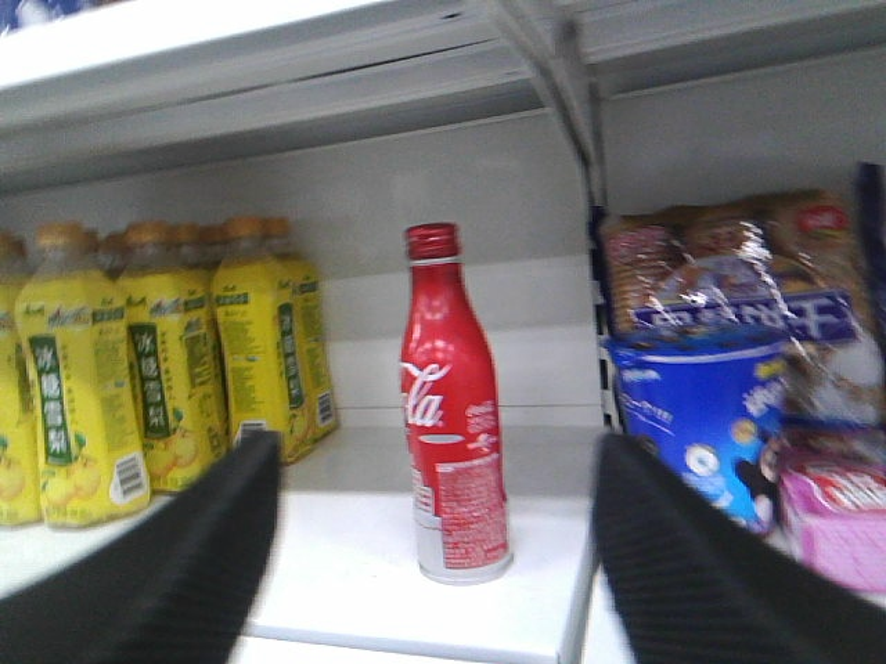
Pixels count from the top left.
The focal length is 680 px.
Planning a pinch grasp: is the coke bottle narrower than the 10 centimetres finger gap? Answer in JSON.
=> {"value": true}
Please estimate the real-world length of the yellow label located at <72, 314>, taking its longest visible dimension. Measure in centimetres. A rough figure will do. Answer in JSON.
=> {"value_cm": 17}
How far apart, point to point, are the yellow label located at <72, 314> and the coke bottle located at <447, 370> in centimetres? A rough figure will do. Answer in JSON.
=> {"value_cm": 28}
